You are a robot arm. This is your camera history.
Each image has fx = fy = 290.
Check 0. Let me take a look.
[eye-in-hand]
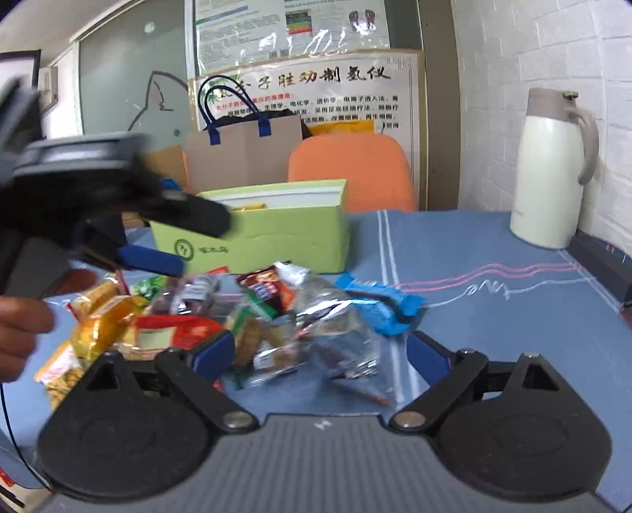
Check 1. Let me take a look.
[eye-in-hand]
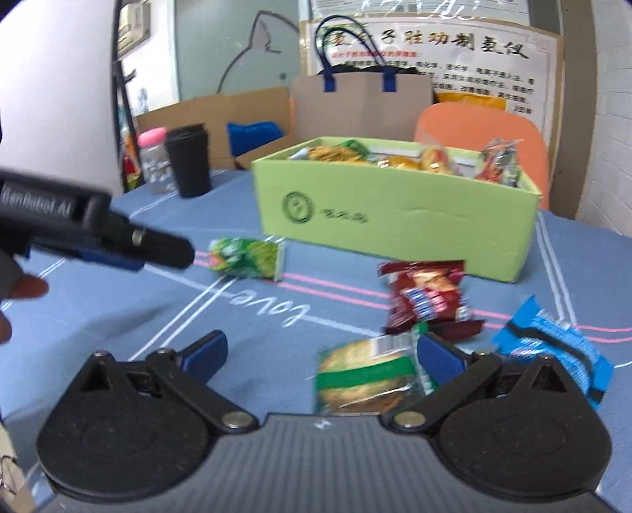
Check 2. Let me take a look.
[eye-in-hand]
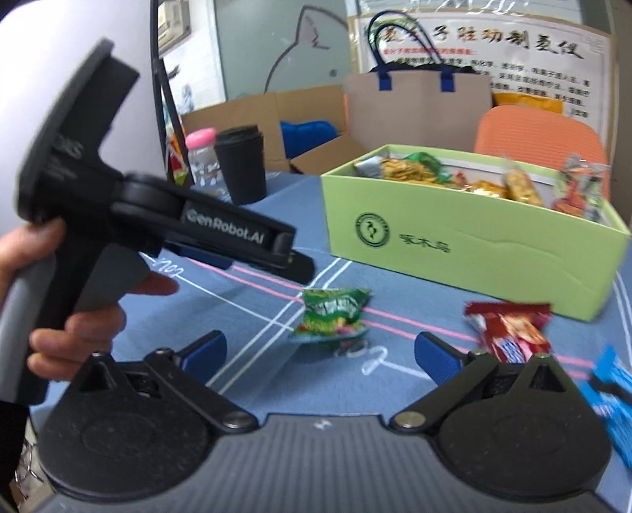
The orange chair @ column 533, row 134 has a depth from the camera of 49.4 cm.
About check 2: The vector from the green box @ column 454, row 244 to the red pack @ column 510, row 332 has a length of 9.1 cm.
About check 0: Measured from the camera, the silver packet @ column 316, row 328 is 17.4 cm away.
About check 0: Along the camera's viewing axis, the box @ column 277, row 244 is 37.8 cm out.
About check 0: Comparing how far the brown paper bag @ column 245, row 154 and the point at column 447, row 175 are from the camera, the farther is the point at column 447, row 175.
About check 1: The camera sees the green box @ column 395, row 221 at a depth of 26.1 cm.
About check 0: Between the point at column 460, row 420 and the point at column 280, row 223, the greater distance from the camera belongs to the point at column 280, row 223.
